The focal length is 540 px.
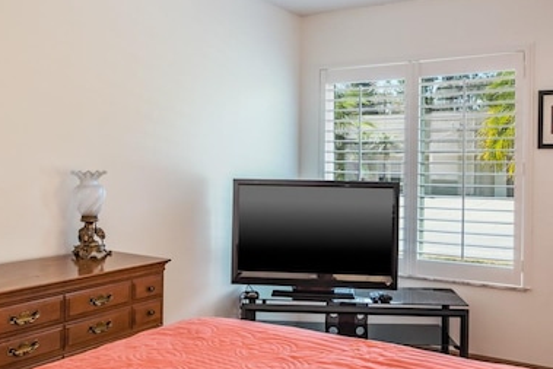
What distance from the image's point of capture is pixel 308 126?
463 centimetres

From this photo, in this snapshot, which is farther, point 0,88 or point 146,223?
point 146,223

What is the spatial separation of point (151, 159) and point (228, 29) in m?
1.17

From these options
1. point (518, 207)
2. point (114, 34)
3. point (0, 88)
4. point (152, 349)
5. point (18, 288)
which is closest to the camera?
point (152, 349)

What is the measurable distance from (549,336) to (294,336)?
2500 millimetres

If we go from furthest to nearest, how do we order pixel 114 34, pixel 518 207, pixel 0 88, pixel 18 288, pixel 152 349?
pixel 518 207, pixel 114 34, pixel 0 88, pixel 18 288, pixel 152 349

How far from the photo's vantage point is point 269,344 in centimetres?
180

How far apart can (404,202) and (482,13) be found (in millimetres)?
1478

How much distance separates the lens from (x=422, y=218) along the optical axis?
13.2 ft

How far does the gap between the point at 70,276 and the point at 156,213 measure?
1.01 metres

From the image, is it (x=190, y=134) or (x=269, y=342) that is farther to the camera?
(x=190, y=134)

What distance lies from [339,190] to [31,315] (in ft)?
6.97

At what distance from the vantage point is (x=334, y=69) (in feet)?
14.7

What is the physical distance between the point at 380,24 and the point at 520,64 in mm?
1115

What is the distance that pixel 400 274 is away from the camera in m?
4.15

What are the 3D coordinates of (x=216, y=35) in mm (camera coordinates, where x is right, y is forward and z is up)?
(-415, 3724, 1038)

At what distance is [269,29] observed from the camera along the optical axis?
4245 mm

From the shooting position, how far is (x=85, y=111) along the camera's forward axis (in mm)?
2920

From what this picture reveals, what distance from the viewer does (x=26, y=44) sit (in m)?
2.64

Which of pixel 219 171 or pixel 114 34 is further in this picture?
pixel 219 171

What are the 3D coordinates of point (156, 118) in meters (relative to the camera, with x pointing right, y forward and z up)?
(-0.74, 3.32, 0.41)

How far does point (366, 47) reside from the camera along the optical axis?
430 centimetres

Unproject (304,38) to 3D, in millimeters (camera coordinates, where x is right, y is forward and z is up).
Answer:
(241, 4619, 1264)
